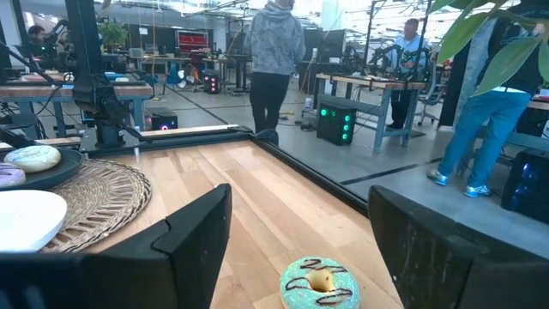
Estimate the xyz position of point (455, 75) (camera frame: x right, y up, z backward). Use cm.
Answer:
(299.8, 130.0, -455.7)

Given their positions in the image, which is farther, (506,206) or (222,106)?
(222,106)

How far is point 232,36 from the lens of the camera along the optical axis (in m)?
5.43

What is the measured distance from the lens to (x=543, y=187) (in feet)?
7.30

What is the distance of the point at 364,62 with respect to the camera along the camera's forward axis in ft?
11.96

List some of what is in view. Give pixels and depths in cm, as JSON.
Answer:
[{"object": "white donut", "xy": [32, 158], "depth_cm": 51.3}, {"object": "green donut", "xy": [319, 279], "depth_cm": 29.5}]

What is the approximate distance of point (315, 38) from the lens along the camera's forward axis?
4.80m

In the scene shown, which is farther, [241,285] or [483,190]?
[483,190]

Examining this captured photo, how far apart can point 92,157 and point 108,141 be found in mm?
58

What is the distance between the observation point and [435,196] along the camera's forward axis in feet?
8.43

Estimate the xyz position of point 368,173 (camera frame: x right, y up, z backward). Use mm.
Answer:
(1013, -214, -2974)

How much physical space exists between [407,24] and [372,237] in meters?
3.95

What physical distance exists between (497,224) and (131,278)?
2.83m

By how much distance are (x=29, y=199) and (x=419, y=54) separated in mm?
3962

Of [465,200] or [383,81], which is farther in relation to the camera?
[383,81]

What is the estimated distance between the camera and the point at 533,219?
7.494 ft

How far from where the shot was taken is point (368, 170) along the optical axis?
3.08m

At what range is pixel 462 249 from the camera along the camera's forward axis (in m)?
0.06
